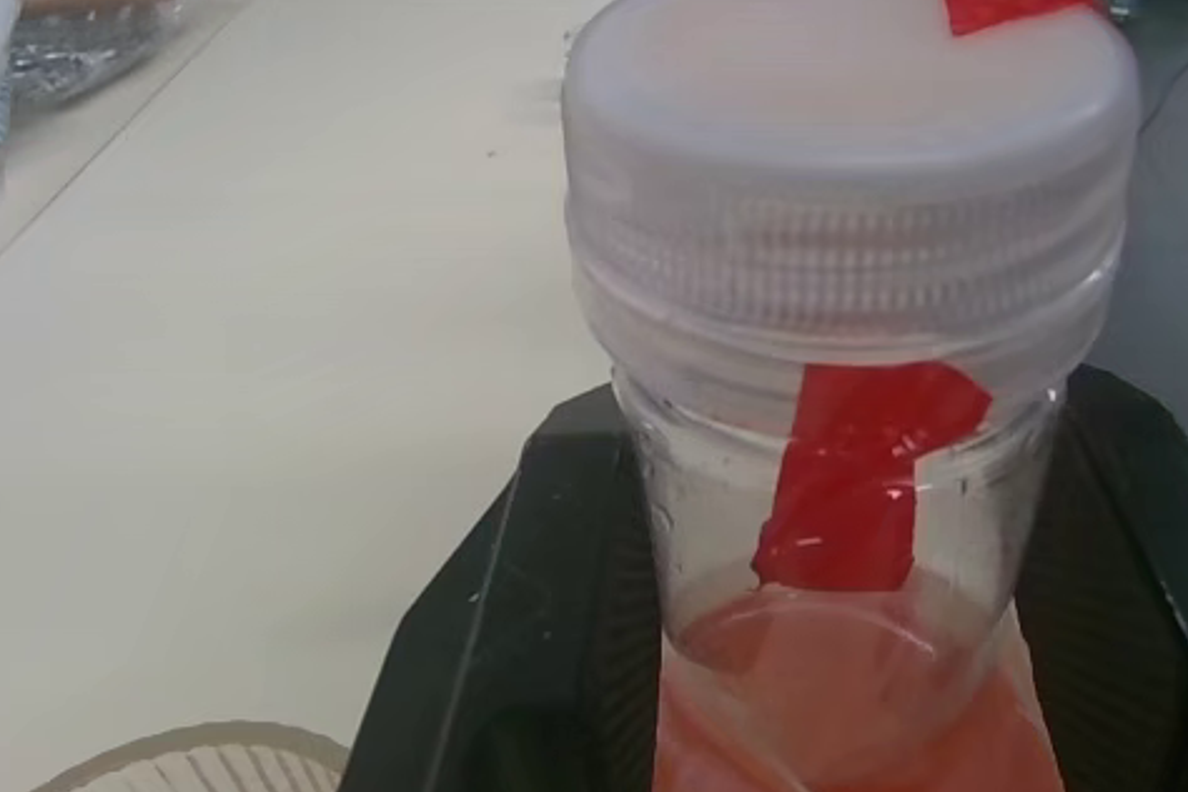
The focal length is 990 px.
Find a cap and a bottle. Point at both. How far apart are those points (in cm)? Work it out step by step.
Cap: at (723, 201), depth ≈ 5.5 cm
Bottle: at (845, 214), depth ≈ 5.4 cm
Gap across the image ≈ 0.7 cm
Depth gap = 5.5 - 5.4 = 0.1 cm
Distance = √(gap across the image² + depth gap²) = √(0.7² + 0.1²) = 0.7 cm
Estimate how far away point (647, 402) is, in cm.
6.7
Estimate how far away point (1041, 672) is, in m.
0.079
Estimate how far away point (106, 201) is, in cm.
42.2
